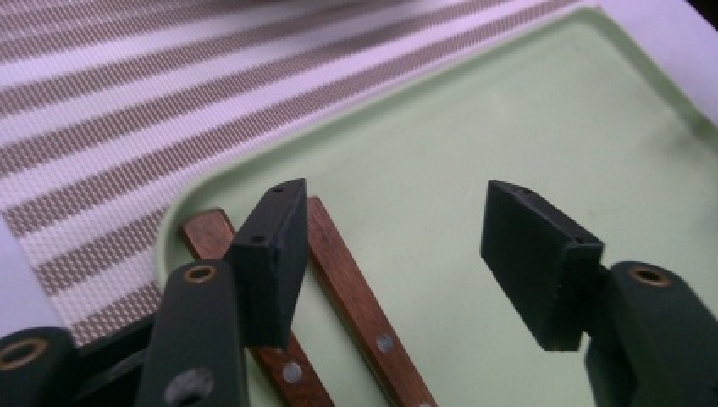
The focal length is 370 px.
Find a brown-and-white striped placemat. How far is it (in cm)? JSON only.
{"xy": [153, 87], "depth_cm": 15.6}
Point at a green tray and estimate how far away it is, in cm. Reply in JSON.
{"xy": [557, 114], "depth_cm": 24.3}
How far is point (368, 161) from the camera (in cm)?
17.4
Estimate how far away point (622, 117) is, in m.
0.270
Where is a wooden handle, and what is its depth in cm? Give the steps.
Position in the image: (339, 275)
Edges: (344, 318), (375, 300)
Span in the image = √((375 − 344)² + (318 − 300)²) = 36 px
Physical span ≈ 1.3 cm
Depth = focal length × physical span / span in the image = 370 × 1.3 / 36 = 13.4 cm
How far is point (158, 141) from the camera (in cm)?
14.7
